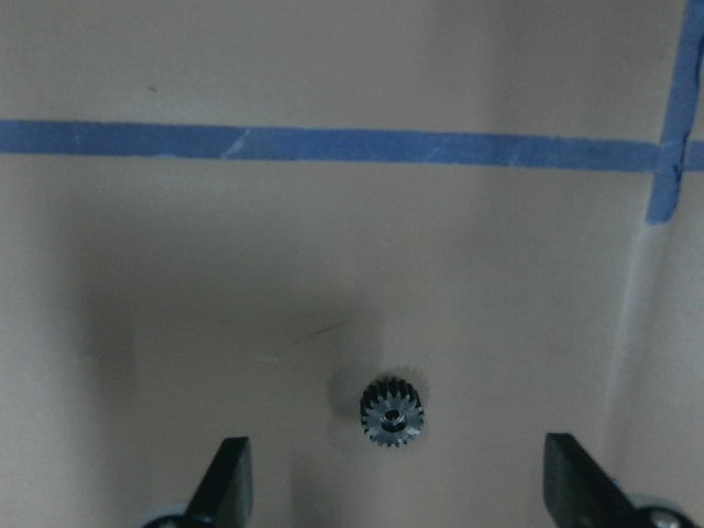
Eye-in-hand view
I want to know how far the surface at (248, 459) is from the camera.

It's about 144 mm away.

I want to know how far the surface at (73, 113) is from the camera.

It's about 153 mm away.

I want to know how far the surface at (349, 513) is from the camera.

It's about 197 mm away.

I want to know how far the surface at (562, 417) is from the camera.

It's about 190 mm away.

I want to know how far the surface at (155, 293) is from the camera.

It's about 169 mm away.

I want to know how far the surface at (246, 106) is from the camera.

It's about 154 mm away.

